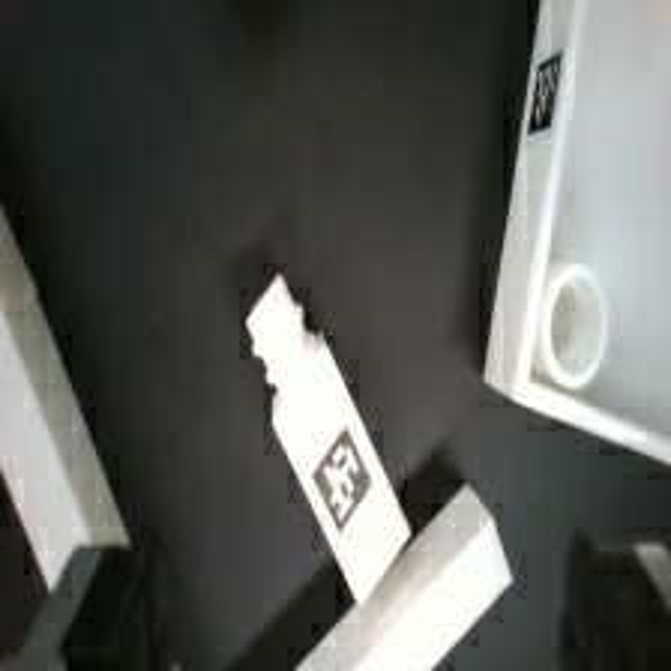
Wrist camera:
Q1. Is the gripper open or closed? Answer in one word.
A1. Open

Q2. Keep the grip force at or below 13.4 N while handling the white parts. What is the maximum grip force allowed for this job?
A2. 13.4 N

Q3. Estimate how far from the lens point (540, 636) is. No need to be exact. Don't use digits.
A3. ten inches

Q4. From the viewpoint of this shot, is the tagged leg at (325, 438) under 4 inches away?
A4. no

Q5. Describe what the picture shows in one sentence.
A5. Several white parts, some with black-and-white square markers, lie on a dark surface, with a round hollow white piece in the corner of a white tray-like part on the right.

